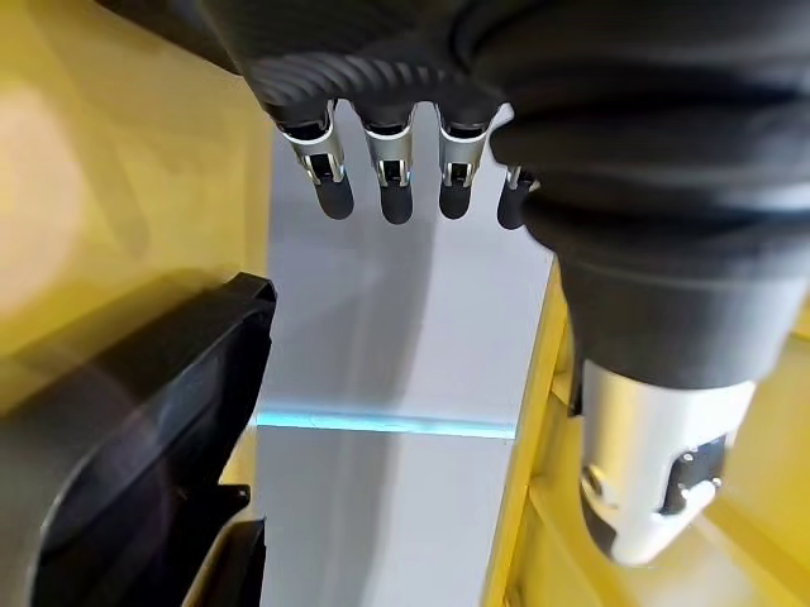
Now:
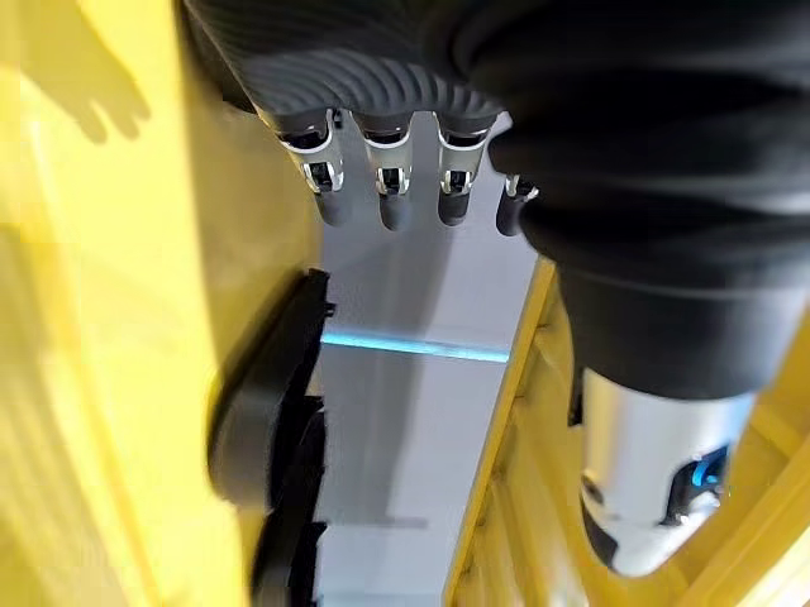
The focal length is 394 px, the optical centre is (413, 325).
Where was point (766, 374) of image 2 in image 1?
on the gripper
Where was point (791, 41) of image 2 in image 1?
on the gripper
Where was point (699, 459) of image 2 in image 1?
on the gripper
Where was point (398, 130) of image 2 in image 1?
moved
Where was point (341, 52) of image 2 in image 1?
on the gripper
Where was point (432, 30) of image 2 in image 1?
on the gripper
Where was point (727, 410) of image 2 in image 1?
on the gripper
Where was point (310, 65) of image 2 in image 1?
on the gripper
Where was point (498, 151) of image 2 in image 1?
on the gripper
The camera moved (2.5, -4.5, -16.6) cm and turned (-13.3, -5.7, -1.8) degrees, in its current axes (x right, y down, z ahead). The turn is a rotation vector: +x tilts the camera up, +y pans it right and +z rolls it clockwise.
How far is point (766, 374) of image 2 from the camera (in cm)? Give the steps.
Match in image 1: it moves with the camera, so can't triangulate
Depth ≈ 5.5 cm
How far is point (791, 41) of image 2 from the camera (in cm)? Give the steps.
Match in image 1: it moves with the camera, so can't triangulate
Depth ≈ 3.8 cm
